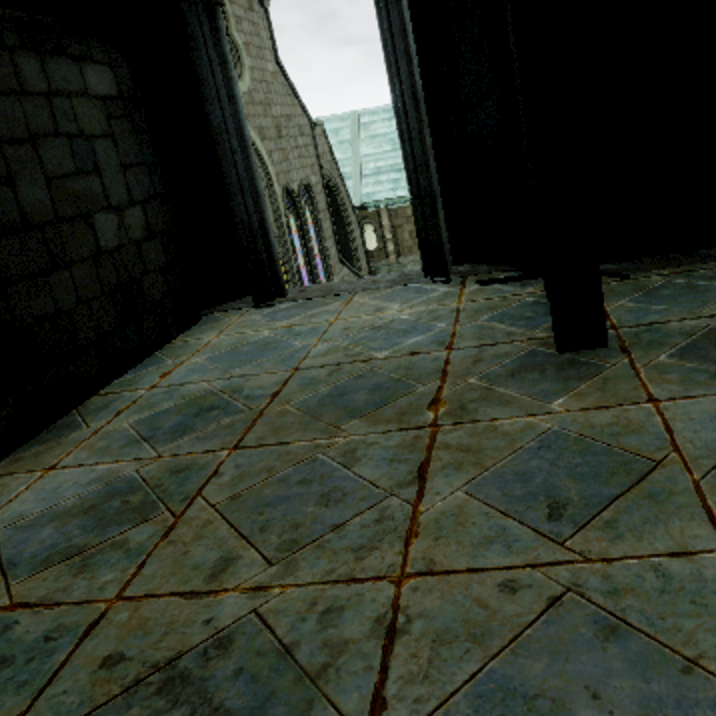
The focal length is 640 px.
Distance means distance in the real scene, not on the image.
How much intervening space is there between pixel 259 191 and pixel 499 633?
5.61 meters

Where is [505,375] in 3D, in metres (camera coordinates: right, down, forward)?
(0.96, 0.10, 4.08)

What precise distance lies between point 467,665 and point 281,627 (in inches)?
28.3

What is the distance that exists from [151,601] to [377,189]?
131 ft

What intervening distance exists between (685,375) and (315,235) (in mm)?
25504

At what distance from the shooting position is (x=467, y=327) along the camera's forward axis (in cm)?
513

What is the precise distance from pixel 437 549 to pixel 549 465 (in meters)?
0.73

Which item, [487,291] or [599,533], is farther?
[487,291]

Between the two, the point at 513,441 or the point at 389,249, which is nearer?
the point at 513,441

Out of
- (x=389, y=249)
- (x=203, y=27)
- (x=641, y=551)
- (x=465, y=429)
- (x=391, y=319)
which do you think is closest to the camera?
(x=641, y=551)

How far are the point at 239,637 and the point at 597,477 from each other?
1584 mm

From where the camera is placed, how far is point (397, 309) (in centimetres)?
606

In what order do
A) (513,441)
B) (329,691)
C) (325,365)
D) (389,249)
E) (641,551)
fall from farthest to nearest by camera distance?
1. (389,249)
2. (325,365)
3. (513,441)
4. (641,551)
5. (329,691)

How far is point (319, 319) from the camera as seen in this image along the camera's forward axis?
630 cm

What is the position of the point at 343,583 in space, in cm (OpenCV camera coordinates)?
(-4, 85, 261)

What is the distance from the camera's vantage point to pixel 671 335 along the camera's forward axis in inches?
160

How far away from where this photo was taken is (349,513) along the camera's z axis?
120 inches

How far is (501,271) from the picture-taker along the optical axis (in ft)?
21.0

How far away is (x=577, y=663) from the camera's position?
6.52 ft

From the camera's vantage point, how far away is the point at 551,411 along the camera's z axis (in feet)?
11.4

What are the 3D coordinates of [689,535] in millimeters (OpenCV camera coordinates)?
(1244, 656, 2347)

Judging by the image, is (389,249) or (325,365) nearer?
(325,365)

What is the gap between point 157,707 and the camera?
2.29m
